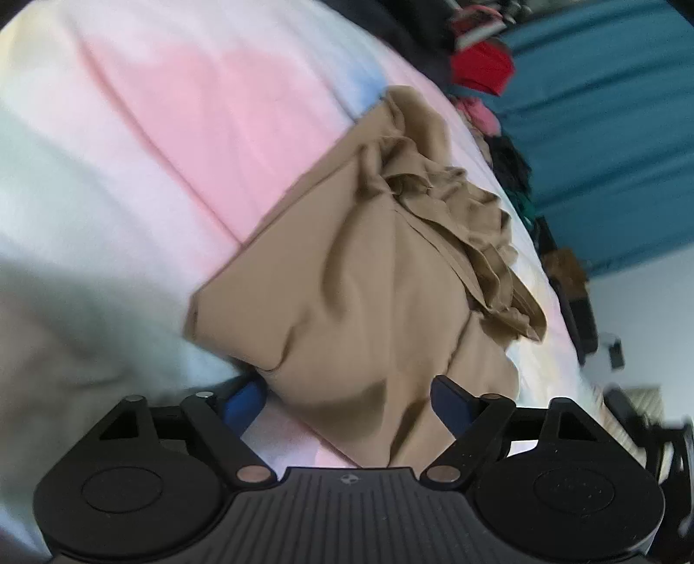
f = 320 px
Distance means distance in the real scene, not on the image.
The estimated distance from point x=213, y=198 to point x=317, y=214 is 2.4 in.
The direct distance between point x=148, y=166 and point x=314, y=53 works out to 9.6 in.
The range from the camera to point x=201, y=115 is 6.0 in.
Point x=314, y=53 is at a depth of 10.4 in.
